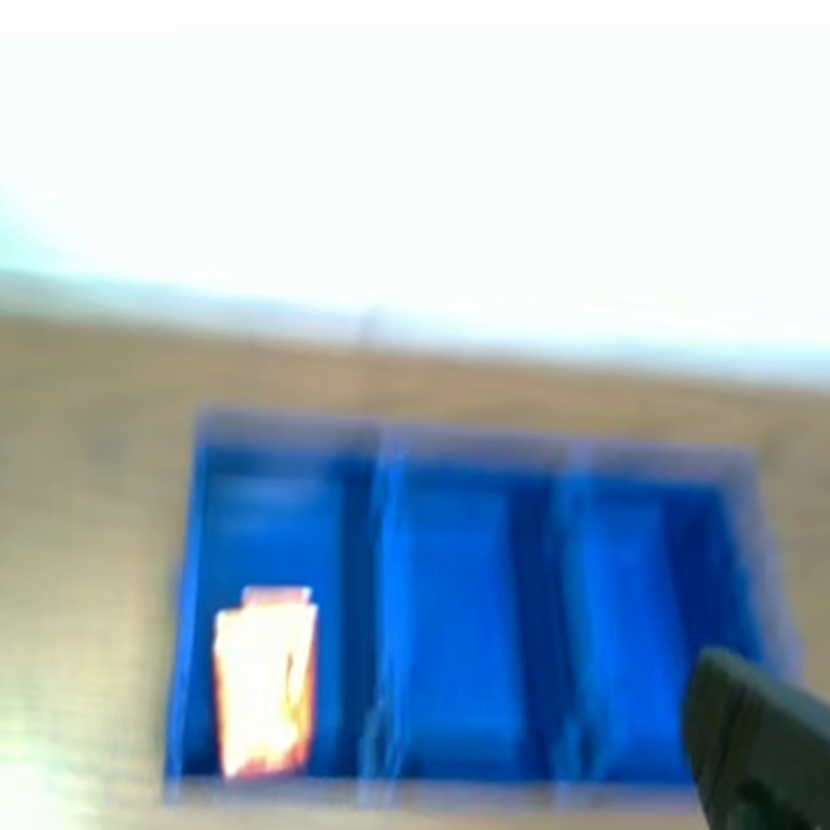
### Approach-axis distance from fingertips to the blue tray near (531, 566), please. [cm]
Approximately 26.4 centimetres

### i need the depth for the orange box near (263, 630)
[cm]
Approximately 37.2 centimetres

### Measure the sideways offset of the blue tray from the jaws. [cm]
10.5 centimetres to the right

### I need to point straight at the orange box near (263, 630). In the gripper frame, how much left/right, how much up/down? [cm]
3.5 centimetres to the left / 18.7 centimetres down

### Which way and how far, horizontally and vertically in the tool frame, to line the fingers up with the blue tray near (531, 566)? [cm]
10.5 centimetres to the right / 18.0 centimetres down

